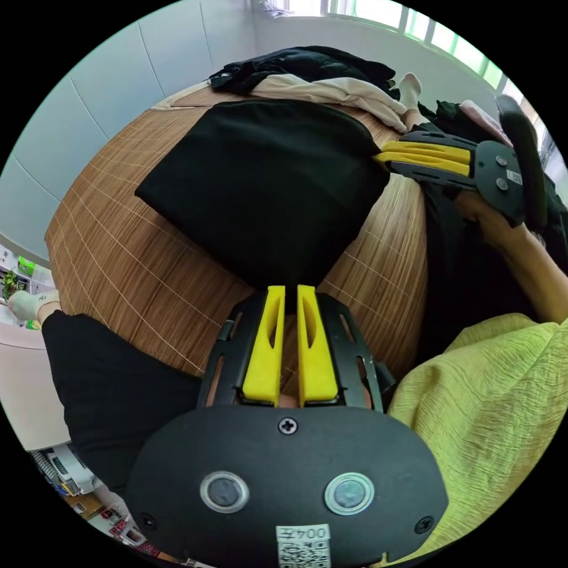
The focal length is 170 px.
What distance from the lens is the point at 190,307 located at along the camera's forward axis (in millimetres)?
230

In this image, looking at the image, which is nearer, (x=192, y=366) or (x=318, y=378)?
(x=318, y=378)

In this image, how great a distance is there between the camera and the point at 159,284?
235 millimetres

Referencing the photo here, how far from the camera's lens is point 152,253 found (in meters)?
0.25

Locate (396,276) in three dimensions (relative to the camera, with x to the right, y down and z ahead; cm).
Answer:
(18.4, -1.4, 24.9)

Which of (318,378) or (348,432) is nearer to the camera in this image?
(348,432)

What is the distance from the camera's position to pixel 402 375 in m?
0.22

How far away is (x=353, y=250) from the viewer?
0.841ft

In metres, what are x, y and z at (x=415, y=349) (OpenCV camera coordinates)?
(0.222, 0.108, 0.228)

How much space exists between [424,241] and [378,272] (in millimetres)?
141

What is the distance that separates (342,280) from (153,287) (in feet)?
0.98

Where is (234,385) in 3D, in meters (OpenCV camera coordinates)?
(-0.020, 0.040, 0.061)

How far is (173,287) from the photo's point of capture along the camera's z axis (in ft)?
0.77

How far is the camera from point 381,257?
0.836 ft

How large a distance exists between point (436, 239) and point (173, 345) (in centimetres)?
47.8

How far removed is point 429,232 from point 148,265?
521 mm

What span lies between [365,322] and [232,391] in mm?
224

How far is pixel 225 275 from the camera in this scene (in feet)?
0.80

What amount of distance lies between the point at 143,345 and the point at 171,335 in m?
0.06

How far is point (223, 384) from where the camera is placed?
61 millimetres

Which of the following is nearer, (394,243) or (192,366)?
(192,366)

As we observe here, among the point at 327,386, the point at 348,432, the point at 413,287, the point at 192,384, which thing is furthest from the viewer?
the point at 413,287

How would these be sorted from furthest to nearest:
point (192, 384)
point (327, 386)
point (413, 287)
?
point (413, 287), point (192, 384), point (327, 386)
